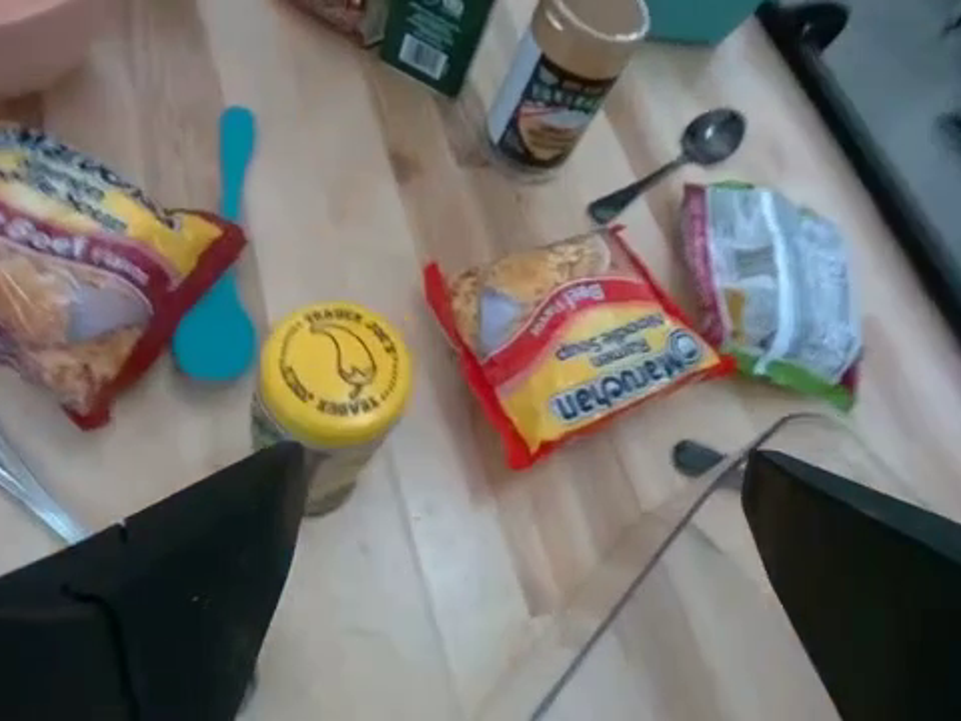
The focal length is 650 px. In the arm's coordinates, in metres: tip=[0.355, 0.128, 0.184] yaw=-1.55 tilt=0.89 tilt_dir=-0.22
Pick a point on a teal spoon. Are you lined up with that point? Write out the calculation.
Teal spoon: pixel (213, 343)
Spot straight below the gripper: (365, 617)
Error right in the image ≈ -0.081 m
Error up in the image ≈ 0.112 m
Image right, in the arm's axes = (cos(yaw), sin(yaw)) = (cos(-1.55), sin(-1.55)) = (0.021, -1.000)
Image up, in the arm's axes = (-sin(yaw), cos(yaw)) = (1.000, 0.021)
Move = error right · image right + error up · image up = -0.081 · (0.021, -1.000) + 0.112 · (1.000, 0.021) = (0.110, 0.083) m
Target = tip + move = (0.355, 0.128) + (0.110, 0.083) = (0.465, 0.211) m
Distance to move = √(0.110² + 0.083²) = 0.138 m
Lined up (within 0.02 m)? 0.138 ≥ 0.02, so no
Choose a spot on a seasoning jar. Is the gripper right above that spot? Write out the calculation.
Seasoning jar: pixel (333, 389)
Spot straight below the gripper: (365, 617)
Error right in the image ≈ -0.030 m
Error up in the image ≈ 0.052 m
Image right, in the arm's axes = (cos(yaw), sin(yaw)) = (cos(-1.55), sin(-1.55)) = (0.021, -1.000)
Image up, in the arm's axes = (-sin(yaw), cos(yaw)) = (1.000, 0.021)
Move = error right · image right + error up · image up = -0.030 · (0.021, -1.000) + 0.052 · (1.000, 0.021) = (0.051, 0.031) m
Target = tip + move = (0.355, 0.128) + (0.051, 0.031) = (0.406, 0.159) m
Distance to move = √(0.051² + 0.031²) = 0.060 m
Lined up (within 0.02 m)? 0.060 ≥ 0.02, so no
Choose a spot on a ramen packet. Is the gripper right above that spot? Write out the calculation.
Ramen packet: pixel (3, 243)
Spot straight below the gripper: (365, 617)
Error right in the image ≈ -0.155 m
Error up in the image ≈ 0.117 m
Image right, in the arm's axes = (cos(yaw), sin(yaw)) = (cos(-1.55), sin(-1.55)) = (0.021, -1.000)
Image up, in the arm's axes = (-sin(yaw), cos(yaw)) = (1.000, 0.021)
Move = error right · image right + error up · image up = -0.155 · (0.021, -1.000) + 0.117 · (1.000, 0.021) = (0.114, 0.157) m
Target = tip + move = (0.355, 0.128) + (0.114, 0.157) = (0.469, 0.285) m
Distance to move = √(0.114² + 0.157²) = 0.194 m
Lined up (within 0.02 m)? 0.194 ≥ 0.02, so no
